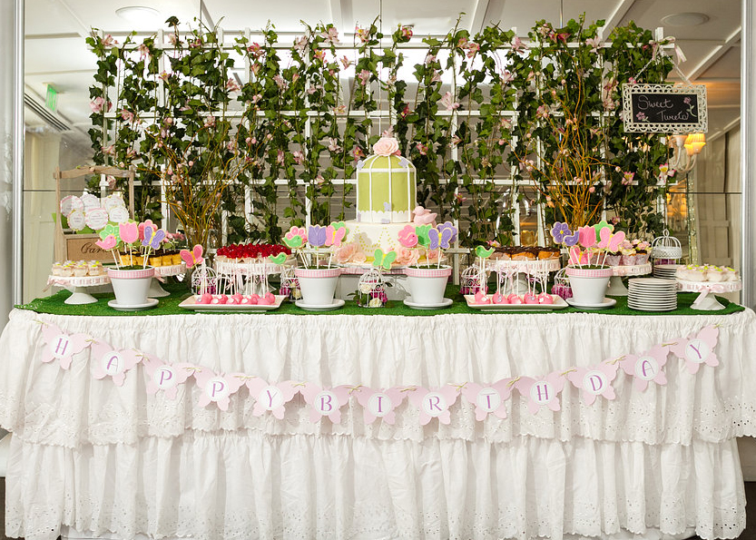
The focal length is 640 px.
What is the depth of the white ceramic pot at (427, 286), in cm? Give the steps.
Opposite edges: (404, 273), (451, 273)
Actual size ≈ 18.8 cm
Apparent size = 451 - 404 = 47 px
Distance from the camera = focal length * actual size / apparent size = 640 * 18.8 / 47 = 256.0 cm
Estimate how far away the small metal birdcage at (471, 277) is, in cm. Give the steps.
Opposite edges: (473, 264), (473, 294)
Actual size ≈ 14.2 cm
Apparent size = 294 - 264 = 30 px
Distance from the camera = focal length * actual size / apparent size = 640 * 14.2 / 30 = 302.9 cm
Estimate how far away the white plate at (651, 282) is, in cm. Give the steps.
Opposite edges: (627, 282), (675, 281)
Actual size ≈ 18.9 cm
Apparent size = sqrt((675 - 627)^2 + (282 - 281)^2) = 48 px
Distance from the camera = focal length * actual size / apparent size = 640 * 18.9 / 48 = 252.0 cm
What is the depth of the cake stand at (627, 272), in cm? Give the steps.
Opposite edges: (606, 294), (650, 264)
Actual size ≈ 24.3 cm
Apparent size = sqrt((650 - 606)^2 + (294 - 264)^2) = 53 px
Distance from the camera = focal length * actual size / apparent size = 640 * 24.3 / 53 = 293.4 cm
